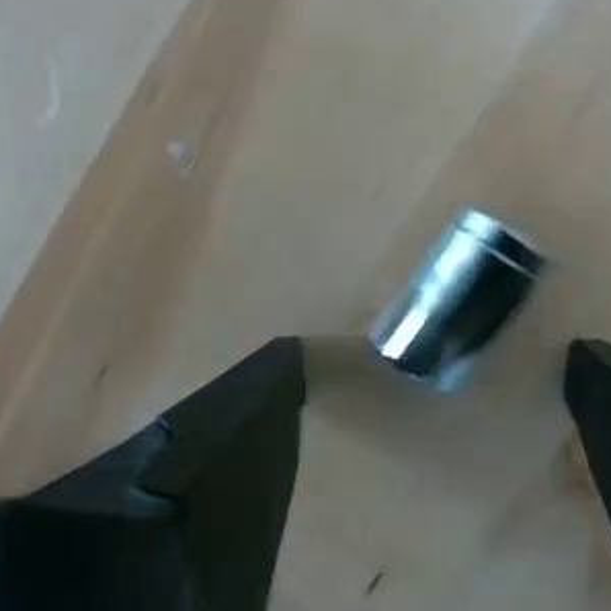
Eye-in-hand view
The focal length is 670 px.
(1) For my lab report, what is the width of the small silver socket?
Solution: 15 mm
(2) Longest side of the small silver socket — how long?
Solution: 27 mm
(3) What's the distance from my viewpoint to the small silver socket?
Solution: 100 mm
